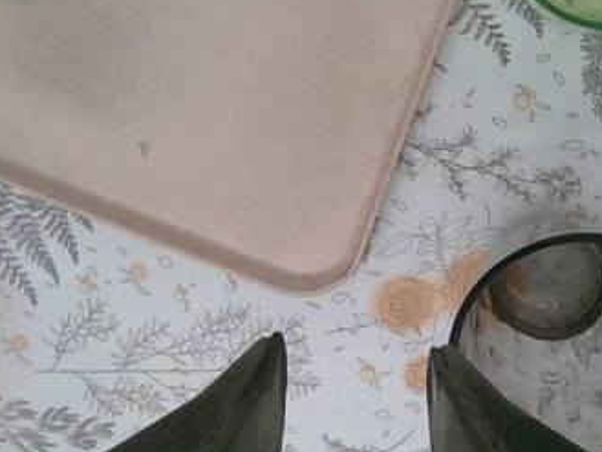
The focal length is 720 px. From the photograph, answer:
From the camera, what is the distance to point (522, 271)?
1.137ft

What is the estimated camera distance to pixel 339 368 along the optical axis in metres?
0.38

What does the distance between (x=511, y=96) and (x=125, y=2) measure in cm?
19.9

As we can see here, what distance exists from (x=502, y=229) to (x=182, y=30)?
0.618ft

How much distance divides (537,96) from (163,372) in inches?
9.72

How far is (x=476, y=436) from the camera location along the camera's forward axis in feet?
0.30

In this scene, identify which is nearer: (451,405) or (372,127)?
(451,405)

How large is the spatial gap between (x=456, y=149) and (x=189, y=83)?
0.14m

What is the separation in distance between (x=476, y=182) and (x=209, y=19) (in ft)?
0.51

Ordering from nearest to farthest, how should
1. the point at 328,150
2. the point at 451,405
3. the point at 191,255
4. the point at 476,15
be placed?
the point at 451,405, the point at 476,15, the point at 328,150, the point at 191,255

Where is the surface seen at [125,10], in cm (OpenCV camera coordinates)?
(-8.8, -10.9, 37.9)

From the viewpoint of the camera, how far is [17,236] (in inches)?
16.45

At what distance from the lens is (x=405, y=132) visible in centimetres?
34.3

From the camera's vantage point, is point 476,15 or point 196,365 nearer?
point 476,15

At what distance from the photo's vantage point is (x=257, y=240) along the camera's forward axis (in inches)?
14.90

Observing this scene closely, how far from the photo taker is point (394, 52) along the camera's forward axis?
34.7cm

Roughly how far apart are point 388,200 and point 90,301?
17.8 centimetres

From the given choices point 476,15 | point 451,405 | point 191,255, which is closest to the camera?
point 451,405

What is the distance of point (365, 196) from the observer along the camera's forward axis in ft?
1.18

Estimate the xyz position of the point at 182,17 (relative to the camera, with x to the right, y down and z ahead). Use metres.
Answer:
(-0.059, -0.104, 0.372)

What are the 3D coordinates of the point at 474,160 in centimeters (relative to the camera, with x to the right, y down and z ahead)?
(8.5, -3.2, 34.7)

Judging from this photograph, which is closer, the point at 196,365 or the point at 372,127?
the point at 372,127

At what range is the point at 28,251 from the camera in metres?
0.42
